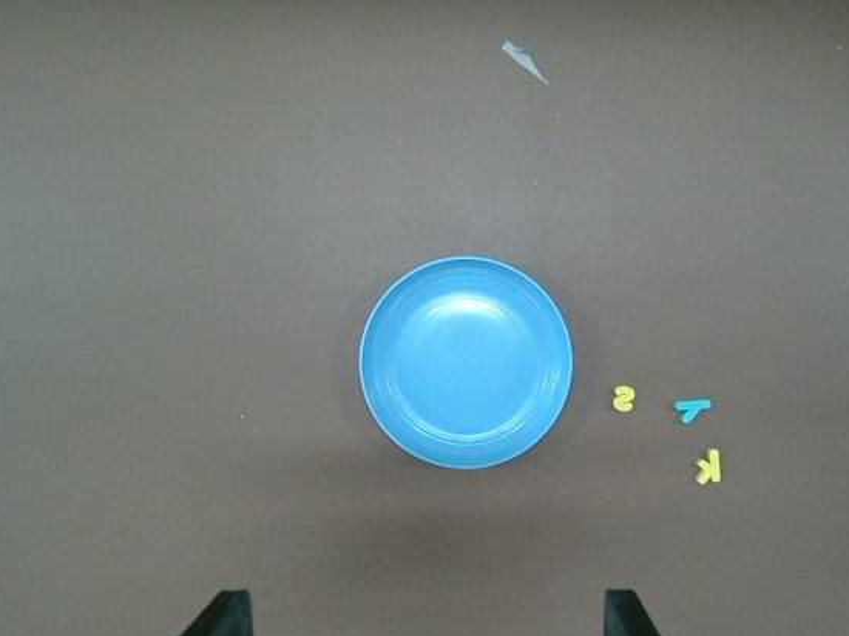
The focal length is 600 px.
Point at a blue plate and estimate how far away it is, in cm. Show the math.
Position in the image: (465, 346)
Edges: (360, 362), (571, 362)
Span in pixels = 571 - 360 = 211 px
True span ≈ 19.6 cm
Depth = focal length × true span / span in pixels = 600 × 19.6 / 211 = 55.7 cm
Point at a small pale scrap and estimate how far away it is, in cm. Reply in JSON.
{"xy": [516, 53], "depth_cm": 55.4}
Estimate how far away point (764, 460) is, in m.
0.59
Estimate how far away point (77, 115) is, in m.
0.55
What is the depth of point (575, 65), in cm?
55.5
